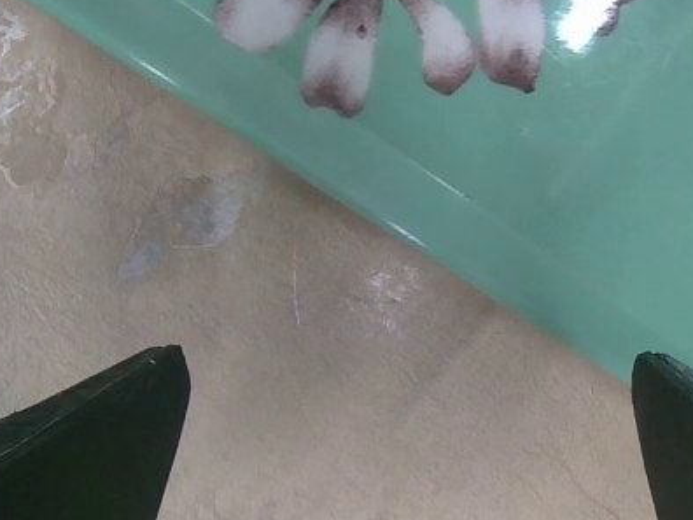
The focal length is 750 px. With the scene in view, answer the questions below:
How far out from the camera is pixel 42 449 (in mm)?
102

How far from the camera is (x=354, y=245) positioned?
0.172 meters

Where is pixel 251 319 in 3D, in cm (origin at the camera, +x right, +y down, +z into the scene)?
(-2.1, 1.4, 17.9)

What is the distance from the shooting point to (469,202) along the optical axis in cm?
16.7

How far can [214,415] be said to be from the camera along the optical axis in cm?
19.0

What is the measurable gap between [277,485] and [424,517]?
4.2cm

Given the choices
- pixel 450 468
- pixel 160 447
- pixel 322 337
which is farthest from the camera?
pixel 450 468

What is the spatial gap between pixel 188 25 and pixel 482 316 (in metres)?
0.093

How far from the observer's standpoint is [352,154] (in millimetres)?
161

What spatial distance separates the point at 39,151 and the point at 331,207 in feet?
0.196

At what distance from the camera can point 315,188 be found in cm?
16.5

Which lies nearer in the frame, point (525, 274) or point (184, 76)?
point (184, 76)

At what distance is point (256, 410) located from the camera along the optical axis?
190mm

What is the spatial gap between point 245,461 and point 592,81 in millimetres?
125

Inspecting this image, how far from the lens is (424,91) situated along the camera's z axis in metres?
0.156

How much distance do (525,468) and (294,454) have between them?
0.064 m

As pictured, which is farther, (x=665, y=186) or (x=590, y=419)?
(x=590, y=419)

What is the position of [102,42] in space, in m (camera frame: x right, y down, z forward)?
(-0.046, -0.041, 0.149)

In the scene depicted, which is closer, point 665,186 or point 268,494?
point 665,186

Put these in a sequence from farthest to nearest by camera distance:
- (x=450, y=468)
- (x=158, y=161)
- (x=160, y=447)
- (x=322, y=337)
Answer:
(x=450, y=468), (x=322, y=337), (x=158, y=161), (x=160, y=447)

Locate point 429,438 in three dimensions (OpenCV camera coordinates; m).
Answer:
(0.022, 0.047, 0.198)

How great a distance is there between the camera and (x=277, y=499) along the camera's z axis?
0.203 m

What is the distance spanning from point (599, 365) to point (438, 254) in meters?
0.056
